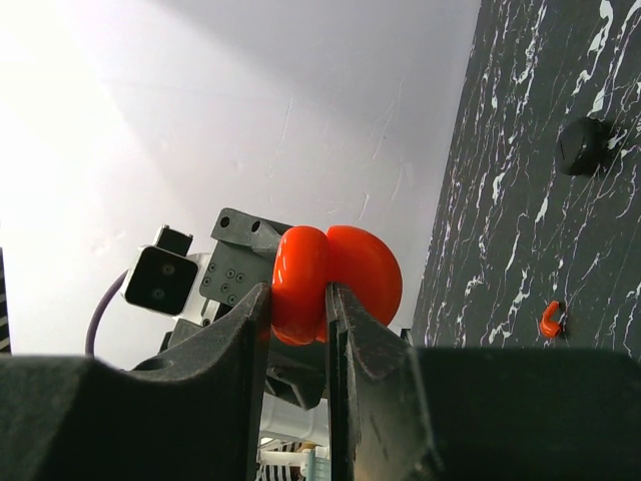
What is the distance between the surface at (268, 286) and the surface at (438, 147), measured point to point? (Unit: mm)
about 719 mm
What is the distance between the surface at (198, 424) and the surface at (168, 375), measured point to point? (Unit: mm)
about 19 mm
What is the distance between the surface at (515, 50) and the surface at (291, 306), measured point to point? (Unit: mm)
about 546 mm
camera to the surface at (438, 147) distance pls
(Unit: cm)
about 78.0 cm
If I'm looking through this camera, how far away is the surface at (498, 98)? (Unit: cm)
about 55.9 cm
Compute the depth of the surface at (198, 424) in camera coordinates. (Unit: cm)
about 5.5 cm
